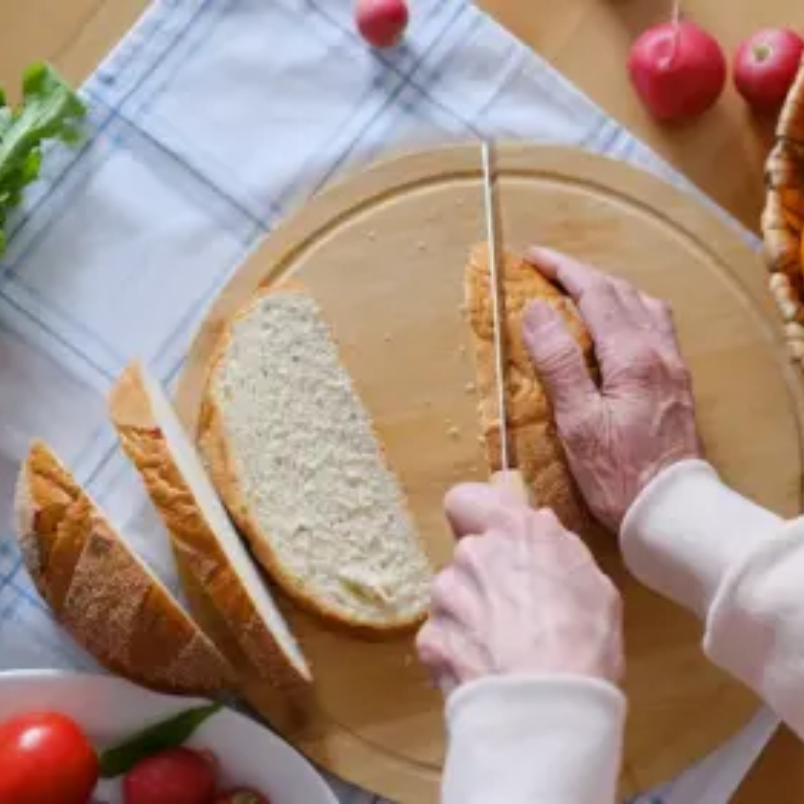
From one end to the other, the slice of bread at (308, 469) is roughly 0.6 feet.
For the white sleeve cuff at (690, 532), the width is 0.2 feet.
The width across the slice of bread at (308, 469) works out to 0.3 feet.
